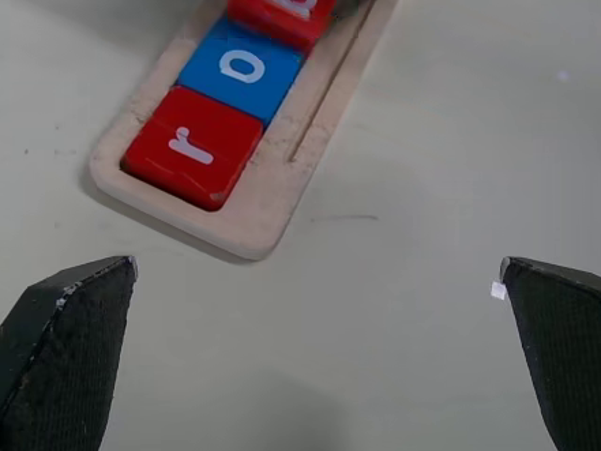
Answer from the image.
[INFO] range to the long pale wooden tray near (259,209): 155mm
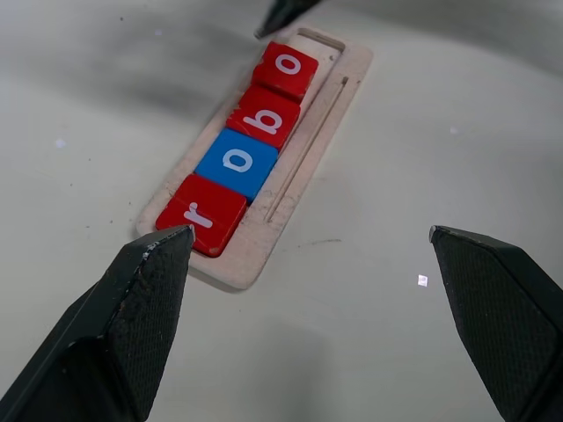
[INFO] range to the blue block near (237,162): 166mm
